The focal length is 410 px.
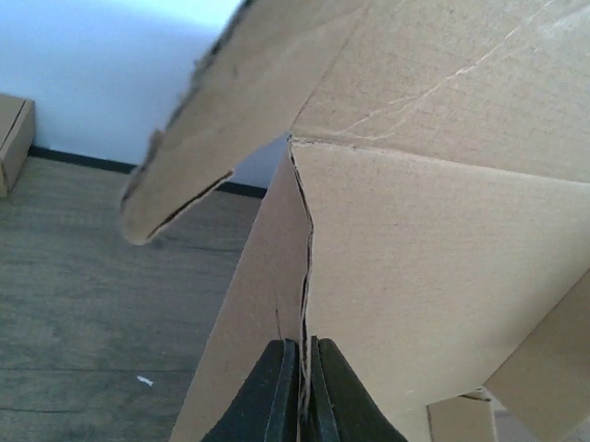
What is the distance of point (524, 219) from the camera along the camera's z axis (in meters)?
0.188

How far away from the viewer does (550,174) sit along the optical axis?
0.564 feet

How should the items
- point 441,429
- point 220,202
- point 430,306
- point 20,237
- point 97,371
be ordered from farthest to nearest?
point 220,202 > point 20,237 > point 97,371 > point 441,429 > point 430,306

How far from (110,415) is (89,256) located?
0.501 ft

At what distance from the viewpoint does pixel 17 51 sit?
385 millimetres

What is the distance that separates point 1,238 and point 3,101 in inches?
5.64

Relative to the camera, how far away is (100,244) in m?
0.416

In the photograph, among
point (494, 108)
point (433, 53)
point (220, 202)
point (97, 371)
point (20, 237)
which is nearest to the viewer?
point (433, 53)

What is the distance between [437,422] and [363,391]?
29.9cm

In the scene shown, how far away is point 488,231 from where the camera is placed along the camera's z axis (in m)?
0.181

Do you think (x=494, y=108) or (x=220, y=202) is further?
(x=220, y=202)

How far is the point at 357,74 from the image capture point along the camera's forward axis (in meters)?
0.105

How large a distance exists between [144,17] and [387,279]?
0.339 meters

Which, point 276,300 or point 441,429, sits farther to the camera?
point 441,429

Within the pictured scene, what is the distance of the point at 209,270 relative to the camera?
0.446 metres

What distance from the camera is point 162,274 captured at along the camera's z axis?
42.2 cm

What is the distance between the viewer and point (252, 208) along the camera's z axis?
0.525 metres

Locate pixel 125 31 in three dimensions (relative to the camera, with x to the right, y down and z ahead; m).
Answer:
(-0.160, -0.178, 0.379)

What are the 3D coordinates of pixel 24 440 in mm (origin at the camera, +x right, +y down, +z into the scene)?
(-199, 162, 300)

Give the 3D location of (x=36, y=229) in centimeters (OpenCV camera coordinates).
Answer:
(-25.4, 0.9, 39.9)

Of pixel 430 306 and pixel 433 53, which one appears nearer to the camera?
pixel 433 53

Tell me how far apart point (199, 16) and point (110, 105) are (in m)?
0.147

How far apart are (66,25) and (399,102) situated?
37.8 centimetres
